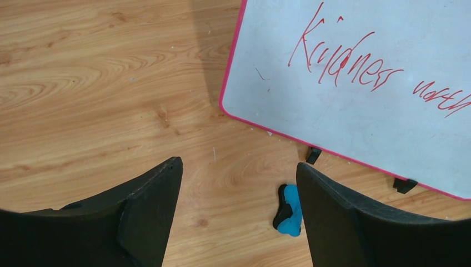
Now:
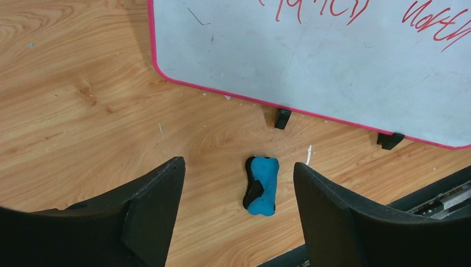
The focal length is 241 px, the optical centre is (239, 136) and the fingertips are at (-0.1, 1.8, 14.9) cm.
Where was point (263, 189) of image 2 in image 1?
[292, 212]
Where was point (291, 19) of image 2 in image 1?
[330, 83]
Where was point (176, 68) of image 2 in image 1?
[236, 107]
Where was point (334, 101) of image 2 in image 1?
[357, 146]
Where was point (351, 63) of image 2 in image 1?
[373, 118]
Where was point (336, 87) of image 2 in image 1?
[360, 135]
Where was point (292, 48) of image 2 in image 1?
[328, 102]
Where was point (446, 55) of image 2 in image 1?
[449, 121]
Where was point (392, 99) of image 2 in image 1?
[406, 150]
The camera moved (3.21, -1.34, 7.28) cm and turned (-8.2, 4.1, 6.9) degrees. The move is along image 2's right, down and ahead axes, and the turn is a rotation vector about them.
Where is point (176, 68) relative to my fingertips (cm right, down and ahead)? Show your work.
Same point in image 1: (236, 107)
Lens distortion: small
Without the rotation = (236, 107) rotated by (8.2, -4.1, -6.9) degrees = (213, 73)
Disparity in x = 213 - 176 = 37 px
Pixels from centre = 213 - 239 = -26 px
Depth = (focal length · move right - pixels from centre · move ahead) / disparity = (241 · 3.21 - (-26) · 7.28) / 37 = (773.61 - (-189.28)) / 37 = 962.89 / 37 = 26.0 cm
Right of the camera = (x - centre x) · depth / focal length = (176 - 239) · 26.0 / 241 = -6.8 cm
Down from the camera = (y - centre y) · depth / focal length = (68 - 136) · 26.0 / 241 = -7.3 cm
Offset = (right, down, depth) - fingertips = (-6.8, -7.3, 26.0) - (-0.1, 1.8, 14.9) = (-6.7, -9.1, 11.1) cm
Between the fingers? no
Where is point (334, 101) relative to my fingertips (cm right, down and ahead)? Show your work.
Same point in image 1: (357, 146)
Lens distortion: small
Without the rotation = (357, 146) rotated by (8.2, -4.1, -6.9) degrees = (335, 99)
Disparity in y = 99 - 101 = -2 px, too small to triangulate
Depth ≈ 27.8 cm
Right of the camera = (x - centre x) · depth / focal length = (334 - 239) · 27.8 / 241 = 11.0 cm
Down from the camera = (y - centre y) · depth / focal length = (101 - 136) · 27.8 / 241 = -4.0 cm
Offset = (right, down, depth) - fingertips = (11.0, -4.0, 27.8) - (-0.1, 1.8, 14.9) = (11.1, -5.8, 12.9) cm
Between the fingers? no
